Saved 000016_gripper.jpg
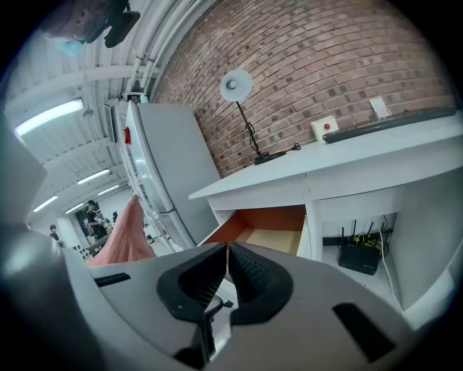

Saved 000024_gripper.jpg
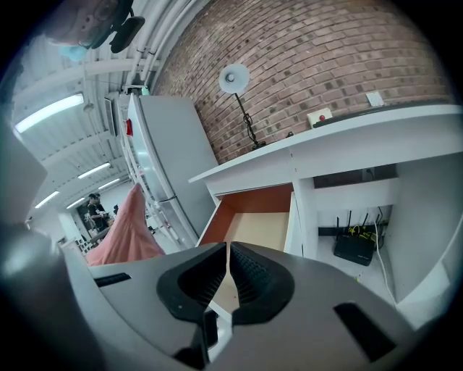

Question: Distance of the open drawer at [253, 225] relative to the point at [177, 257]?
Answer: Around 33.8 cm.

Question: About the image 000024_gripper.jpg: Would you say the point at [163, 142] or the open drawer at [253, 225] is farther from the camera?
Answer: The point at [163, 142].

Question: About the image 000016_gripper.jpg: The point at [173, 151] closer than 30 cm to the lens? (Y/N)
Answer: N.

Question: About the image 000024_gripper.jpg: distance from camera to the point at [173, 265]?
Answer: Around 6.1 cm.

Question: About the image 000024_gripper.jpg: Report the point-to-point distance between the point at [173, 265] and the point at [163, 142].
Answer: Around 80.2 cm.

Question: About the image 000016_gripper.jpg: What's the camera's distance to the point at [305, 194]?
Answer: Around 17.9 cm.

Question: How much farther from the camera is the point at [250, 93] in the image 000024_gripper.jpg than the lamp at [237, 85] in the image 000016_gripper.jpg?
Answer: 26.9 cm.

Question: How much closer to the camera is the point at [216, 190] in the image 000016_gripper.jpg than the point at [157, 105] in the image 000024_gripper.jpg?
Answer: 36.7 cm.

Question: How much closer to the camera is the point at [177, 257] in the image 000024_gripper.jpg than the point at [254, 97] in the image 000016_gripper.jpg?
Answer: 53.1 cm.

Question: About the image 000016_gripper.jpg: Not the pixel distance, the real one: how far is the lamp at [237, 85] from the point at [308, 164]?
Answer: Around 45.5 cm.

